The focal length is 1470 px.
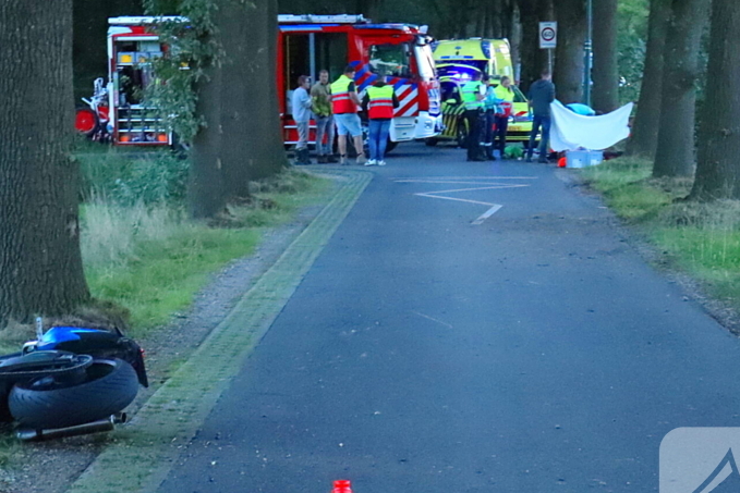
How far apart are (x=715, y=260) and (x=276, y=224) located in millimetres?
7037

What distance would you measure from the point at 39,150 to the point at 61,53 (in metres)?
0.77

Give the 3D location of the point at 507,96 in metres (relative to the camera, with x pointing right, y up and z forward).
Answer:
(3.37, 3.70, 36.27)

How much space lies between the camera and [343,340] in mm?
11458

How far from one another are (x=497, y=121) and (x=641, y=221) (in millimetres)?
15493

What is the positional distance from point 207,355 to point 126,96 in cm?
2669

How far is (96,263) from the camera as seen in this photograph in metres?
16.0

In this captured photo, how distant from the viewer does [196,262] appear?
1612cm

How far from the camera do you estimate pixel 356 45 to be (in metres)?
37.0

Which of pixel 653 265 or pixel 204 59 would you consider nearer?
pixel 653 265

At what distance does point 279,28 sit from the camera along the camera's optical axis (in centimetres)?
3714

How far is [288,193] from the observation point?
82.1 ft

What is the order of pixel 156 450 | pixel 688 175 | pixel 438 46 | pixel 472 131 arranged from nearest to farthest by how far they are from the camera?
pixel 156 450 → pixel 688 175 → pixel 472 131 → pixel 438 46

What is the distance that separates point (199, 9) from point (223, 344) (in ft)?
29.5

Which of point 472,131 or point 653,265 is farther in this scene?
point 472,131

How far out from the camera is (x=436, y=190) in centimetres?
2632

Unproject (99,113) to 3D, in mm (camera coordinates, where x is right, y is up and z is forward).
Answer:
(-7680, 3778, 41778)

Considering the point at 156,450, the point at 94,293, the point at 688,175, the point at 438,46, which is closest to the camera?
the point at 156,450

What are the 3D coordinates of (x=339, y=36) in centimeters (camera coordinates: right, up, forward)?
(-77, 530, 3714)

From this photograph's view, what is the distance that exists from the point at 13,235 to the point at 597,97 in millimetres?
24984

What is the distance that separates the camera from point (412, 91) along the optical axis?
37140mm

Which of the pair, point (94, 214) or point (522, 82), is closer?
point (94, 214)

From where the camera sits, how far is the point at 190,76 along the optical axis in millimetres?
19841
